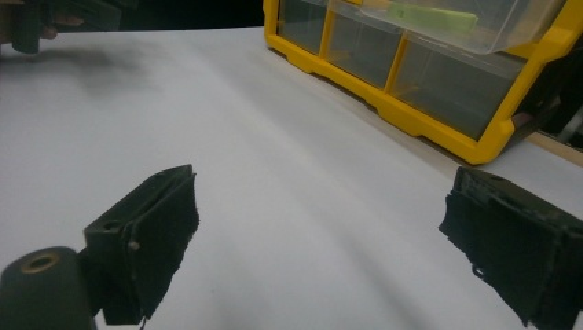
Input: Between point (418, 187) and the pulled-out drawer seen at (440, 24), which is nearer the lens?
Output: Measured from the camera, the closer of the pulled-out drawer seen at (440, 24) and point (418, 187) is the pulled-out drawer seen at (440, 24).
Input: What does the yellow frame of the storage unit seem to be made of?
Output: Plastic
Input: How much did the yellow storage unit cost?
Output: Can't tell from the photo
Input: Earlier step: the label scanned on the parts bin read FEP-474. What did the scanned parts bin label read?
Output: FEP-474
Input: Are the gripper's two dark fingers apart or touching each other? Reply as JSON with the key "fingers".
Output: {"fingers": "apart"}
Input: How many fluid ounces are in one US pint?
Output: 16 fluid ounces
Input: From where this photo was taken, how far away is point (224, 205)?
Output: The depth at point (224, 205) is 22.1 cm.
